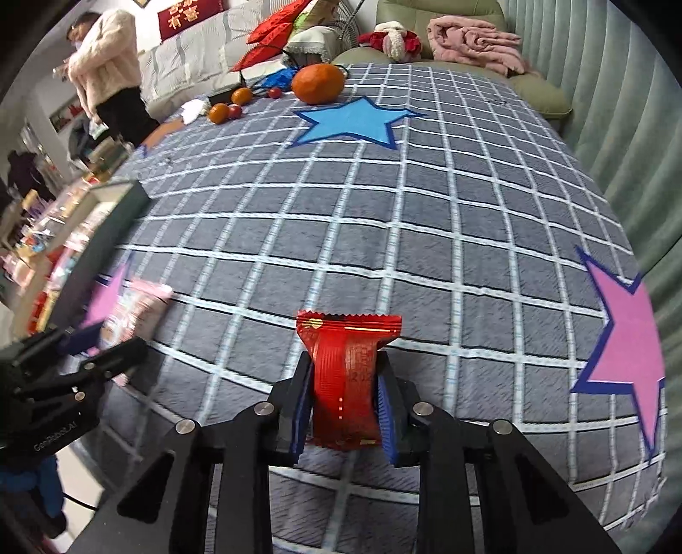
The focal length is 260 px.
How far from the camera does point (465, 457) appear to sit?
6.2 cm

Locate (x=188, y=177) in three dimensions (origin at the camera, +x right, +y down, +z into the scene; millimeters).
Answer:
(-179, -130, 244)

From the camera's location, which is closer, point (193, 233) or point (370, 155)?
point (193, 233)

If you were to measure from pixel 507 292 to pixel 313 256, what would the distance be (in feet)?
0.40

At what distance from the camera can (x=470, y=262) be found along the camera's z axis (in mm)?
151

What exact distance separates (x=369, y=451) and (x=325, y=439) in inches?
1.01

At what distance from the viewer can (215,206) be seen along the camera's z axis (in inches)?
8.05

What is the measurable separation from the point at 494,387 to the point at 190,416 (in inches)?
6.54

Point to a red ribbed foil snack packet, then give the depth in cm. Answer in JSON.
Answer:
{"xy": [345, 379], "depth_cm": 9.6}

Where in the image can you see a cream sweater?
(106, 68)

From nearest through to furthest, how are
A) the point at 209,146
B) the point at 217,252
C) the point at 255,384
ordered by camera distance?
1. the point at 255,384
2. the point at 217,252
3. the point at 209,146

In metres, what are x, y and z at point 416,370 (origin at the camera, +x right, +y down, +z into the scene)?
(0.036, 0.040, 0.123)

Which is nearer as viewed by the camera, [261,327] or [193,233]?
[261,327]

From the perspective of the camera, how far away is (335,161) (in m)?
0.21

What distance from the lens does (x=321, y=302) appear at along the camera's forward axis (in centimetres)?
14.8

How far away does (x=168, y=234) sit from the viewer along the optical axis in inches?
7.77

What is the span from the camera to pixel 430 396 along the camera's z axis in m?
0.12

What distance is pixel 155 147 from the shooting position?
1.113 feet

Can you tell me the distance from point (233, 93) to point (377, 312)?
455mm
